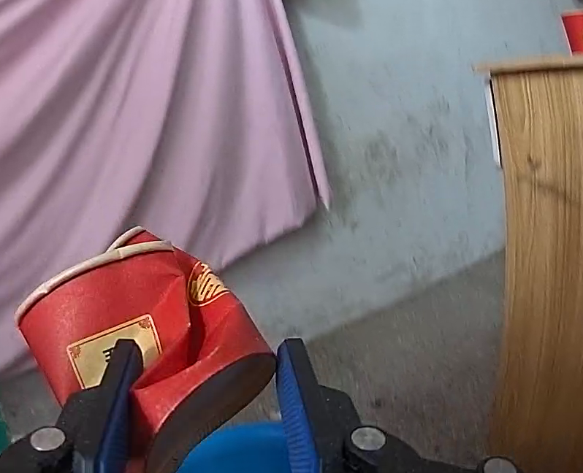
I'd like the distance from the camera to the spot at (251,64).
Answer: 41.8 inches
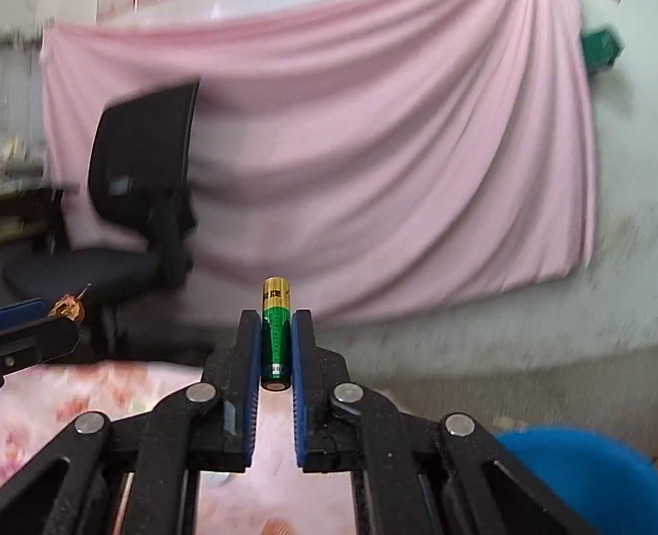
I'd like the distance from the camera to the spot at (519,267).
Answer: 39.8 inches
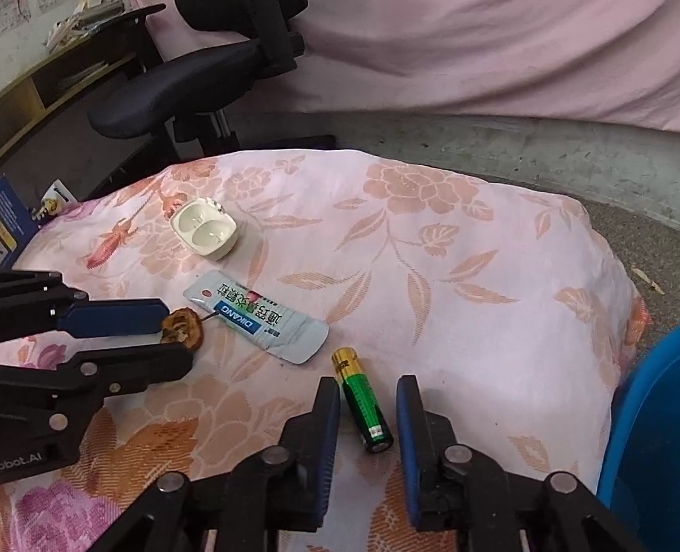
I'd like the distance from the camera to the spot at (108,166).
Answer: 44.1 inches
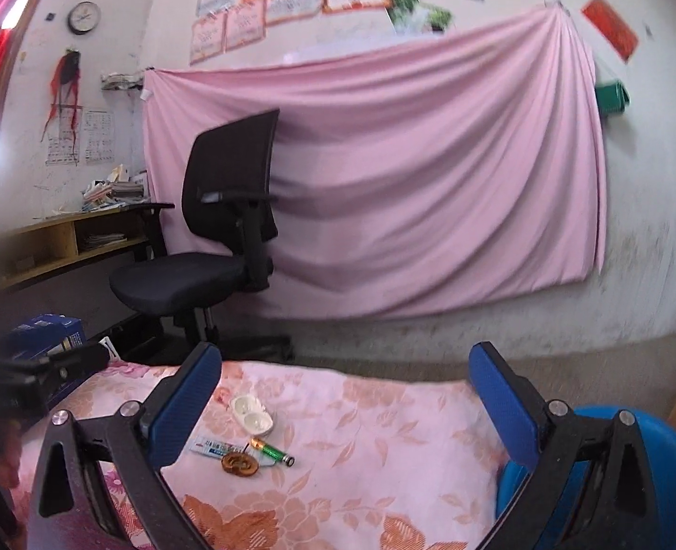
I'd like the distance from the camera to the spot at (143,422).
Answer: 2.3 inches
